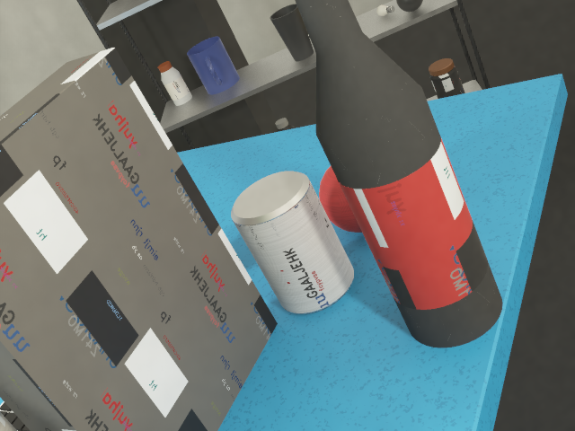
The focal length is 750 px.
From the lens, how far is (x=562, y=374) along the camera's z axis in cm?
133.3

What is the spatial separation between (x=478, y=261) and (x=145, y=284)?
9.41 inches

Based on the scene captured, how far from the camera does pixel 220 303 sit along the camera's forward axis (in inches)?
23.81

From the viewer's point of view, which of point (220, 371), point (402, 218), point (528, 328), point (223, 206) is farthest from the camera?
point (528, 328)

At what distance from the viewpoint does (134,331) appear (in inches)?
20.66

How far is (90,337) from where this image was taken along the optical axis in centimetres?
49.2

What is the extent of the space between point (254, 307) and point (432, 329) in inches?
6.47

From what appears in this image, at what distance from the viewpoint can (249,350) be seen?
63.0 centimetres

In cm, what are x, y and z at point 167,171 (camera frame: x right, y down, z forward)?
(-9.1, -3.3, 56.8)

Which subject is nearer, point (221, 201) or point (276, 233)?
point (276, 233)

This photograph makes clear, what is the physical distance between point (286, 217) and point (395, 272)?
116 millimetres

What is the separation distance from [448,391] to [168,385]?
20.2 cm

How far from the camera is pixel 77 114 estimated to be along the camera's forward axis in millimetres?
501

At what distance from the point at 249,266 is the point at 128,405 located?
0.276 m

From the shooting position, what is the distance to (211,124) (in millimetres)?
1944

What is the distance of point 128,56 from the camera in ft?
6.252

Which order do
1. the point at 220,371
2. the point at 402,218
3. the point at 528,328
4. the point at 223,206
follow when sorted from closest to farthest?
the point at 402,218, the point at 220,371, the point at 223,206, the point at 528,328

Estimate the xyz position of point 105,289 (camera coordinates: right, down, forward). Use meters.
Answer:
(-0.124, 0.050, 0.507)

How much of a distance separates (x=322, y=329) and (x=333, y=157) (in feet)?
0.653

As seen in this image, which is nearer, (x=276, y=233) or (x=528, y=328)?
(x=276, y=233)

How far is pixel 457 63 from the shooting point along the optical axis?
2.586 meters

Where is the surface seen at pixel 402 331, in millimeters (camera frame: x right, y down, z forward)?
(91, 92, 590)
